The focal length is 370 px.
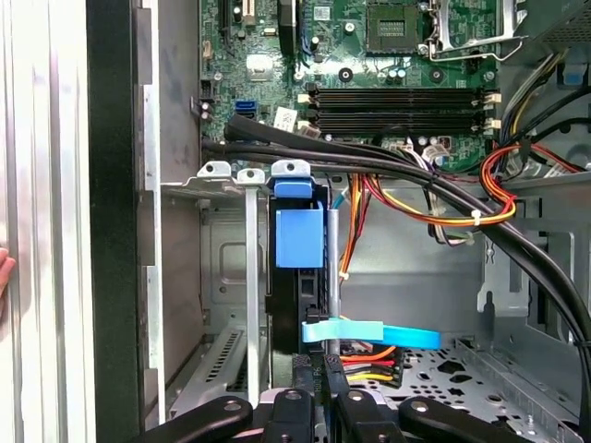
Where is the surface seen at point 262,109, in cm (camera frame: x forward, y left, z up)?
(30.0, 2.7, 9.6)

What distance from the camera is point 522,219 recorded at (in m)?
0.269

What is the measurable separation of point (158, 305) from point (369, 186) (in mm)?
152

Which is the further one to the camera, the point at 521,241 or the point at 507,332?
the point at 507,332

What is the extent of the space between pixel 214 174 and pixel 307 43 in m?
0.192

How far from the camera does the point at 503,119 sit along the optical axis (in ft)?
0.970

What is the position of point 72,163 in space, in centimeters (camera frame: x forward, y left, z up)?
(32.0, 19.8, 5.5)

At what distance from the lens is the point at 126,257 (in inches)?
5.82

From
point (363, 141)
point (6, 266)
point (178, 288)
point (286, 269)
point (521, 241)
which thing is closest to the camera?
point (286, 269)

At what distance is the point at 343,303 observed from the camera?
323mm

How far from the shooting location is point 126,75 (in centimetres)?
14.6

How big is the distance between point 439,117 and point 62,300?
363mm

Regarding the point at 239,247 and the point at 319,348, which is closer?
the point at 319,348

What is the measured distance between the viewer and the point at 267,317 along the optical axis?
0.171 meters

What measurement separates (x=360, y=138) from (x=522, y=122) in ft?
0.447

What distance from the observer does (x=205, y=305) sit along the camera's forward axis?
0.318m

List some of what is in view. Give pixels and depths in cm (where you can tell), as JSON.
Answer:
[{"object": "metal drive cage", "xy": [232, 278], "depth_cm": 31.9}, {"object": "light blue flat cable", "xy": [369, 333]}, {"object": "disk", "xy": [299, 238], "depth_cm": 16.4}]

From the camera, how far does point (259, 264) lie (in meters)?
0.171
